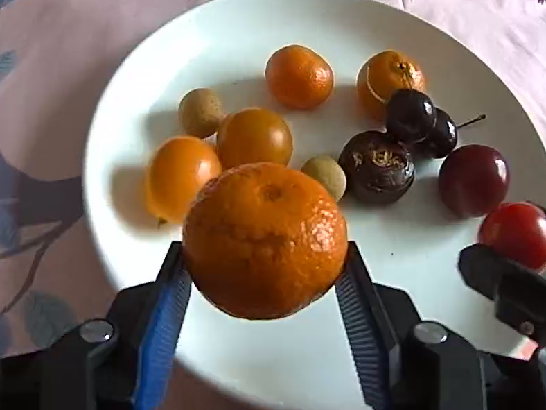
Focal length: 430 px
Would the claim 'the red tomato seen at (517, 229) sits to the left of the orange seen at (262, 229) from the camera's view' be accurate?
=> no
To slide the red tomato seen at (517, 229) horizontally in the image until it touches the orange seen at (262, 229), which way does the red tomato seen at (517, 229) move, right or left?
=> left
